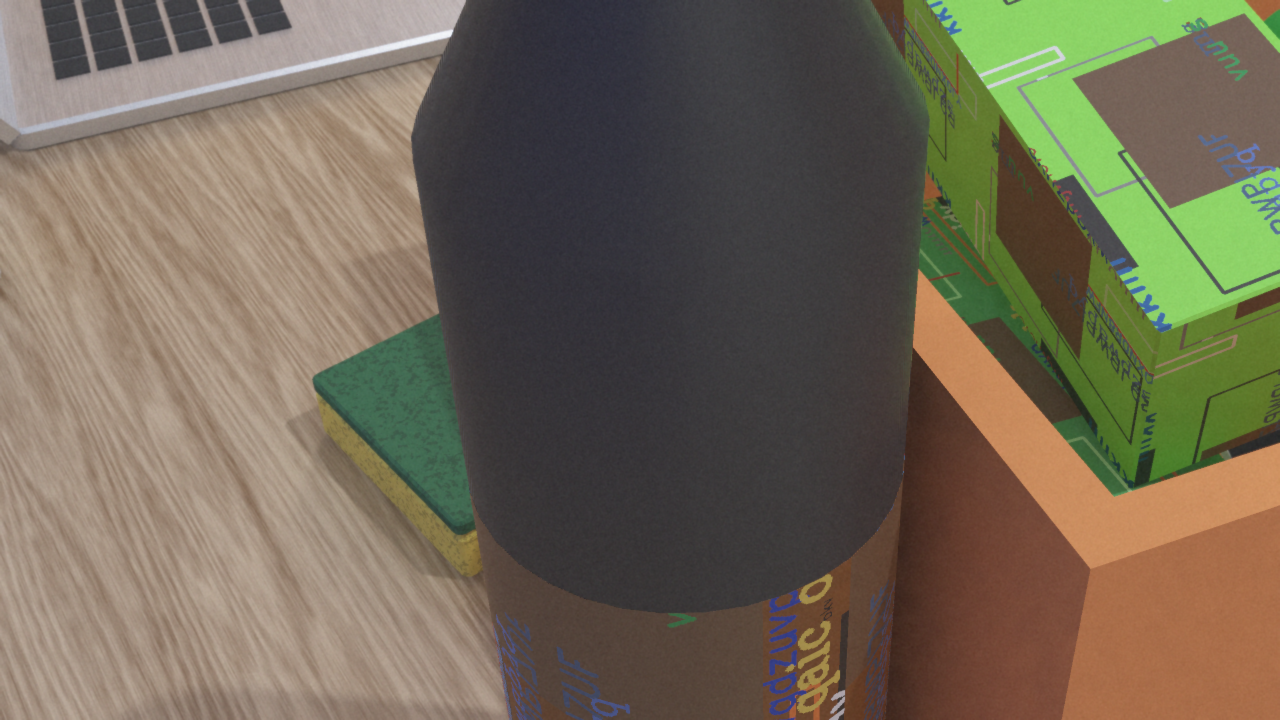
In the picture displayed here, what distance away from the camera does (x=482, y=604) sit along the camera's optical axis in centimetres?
49.7

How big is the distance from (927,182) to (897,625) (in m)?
0.266

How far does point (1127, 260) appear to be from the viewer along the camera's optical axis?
370 millimetres

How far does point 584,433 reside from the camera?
26.4 centimetres

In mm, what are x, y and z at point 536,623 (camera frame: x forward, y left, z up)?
(308, 20, -51)

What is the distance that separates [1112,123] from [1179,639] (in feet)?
0.485

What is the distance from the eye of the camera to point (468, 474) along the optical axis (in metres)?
0.310

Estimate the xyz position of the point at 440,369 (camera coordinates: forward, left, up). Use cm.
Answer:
(54.4, 6.8, -0.3)

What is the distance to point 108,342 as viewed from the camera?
23.90 inches

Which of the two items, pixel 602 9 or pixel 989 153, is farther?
pixel 989 153

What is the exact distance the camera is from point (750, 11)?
23.3cm

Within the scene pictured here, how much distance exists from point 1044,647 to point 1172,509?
3.7 cm

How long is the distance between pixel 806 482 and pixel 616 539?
0.035 m

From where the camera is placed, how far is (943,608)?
340mm

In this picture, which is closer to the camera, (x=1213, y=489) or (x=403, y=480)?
(x=1213, y=489)

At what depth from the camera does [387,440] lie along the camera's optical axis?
1.701ft

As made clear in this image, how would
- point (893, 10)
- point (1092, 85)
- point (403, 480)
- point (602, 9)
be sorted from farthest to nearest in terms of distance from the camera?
point (403, 480) → point (893, 10) → point (1092, 85) → point (602, 9)

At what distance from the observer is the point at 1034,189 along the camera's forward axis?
401 mm

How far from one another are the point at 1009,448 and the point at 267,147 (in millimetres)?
486

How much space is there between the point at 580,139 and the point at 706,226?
2.3 cm

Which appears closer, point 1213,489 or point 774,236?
point 774,236

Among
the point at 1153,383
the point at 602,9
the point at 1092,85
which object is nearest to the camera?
the point at 602,9

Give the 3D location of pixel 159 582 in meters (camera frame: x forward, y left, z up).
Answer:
(0.512, 0.154, -0.071)
